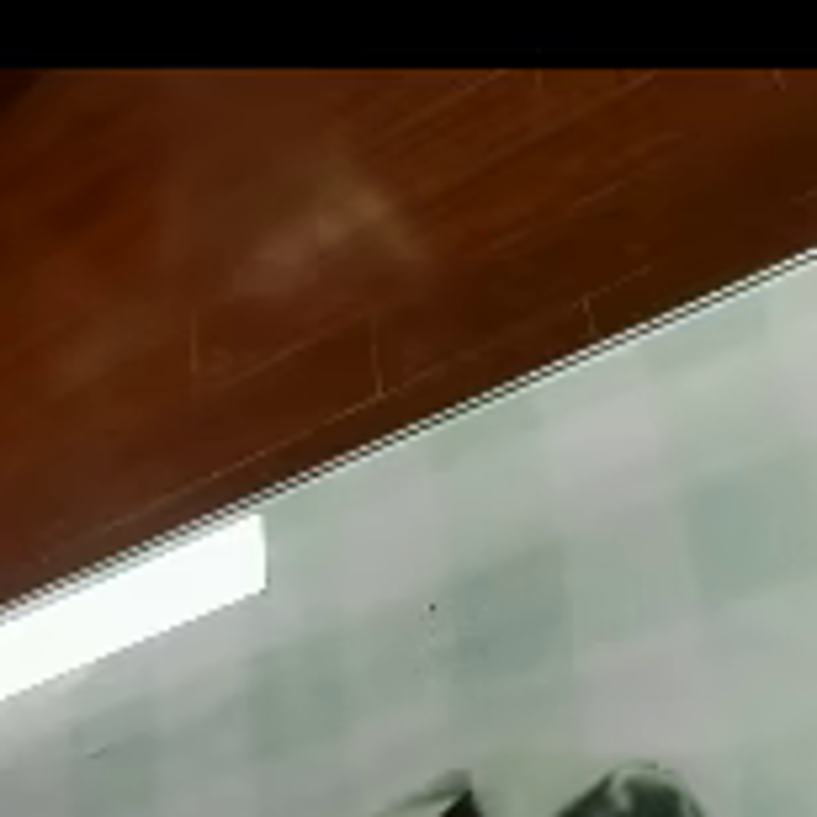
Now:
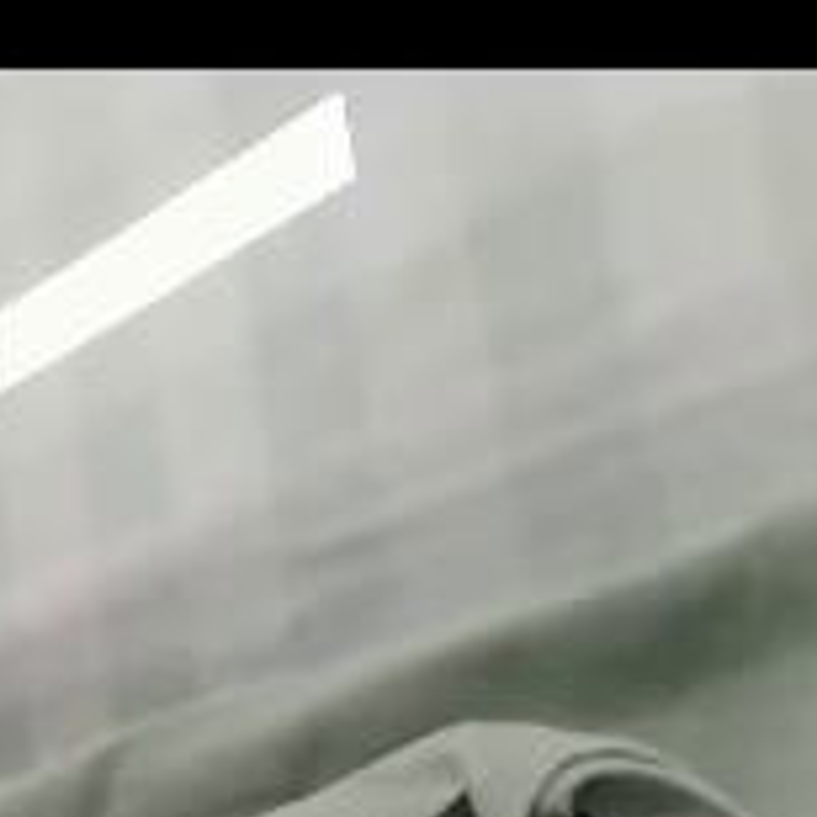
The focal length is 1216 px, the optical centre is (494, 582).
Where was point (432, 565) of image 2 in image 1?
out of view
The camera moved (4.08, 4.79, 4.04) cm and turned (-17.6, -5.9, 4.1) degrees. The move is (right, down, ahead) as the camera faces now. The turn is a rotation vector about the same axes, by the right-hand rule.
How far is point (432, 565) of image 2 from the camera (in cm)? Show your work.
Match in image 1: out of view, so can't triangulate
Estimated depth ≈ 31.5 cm
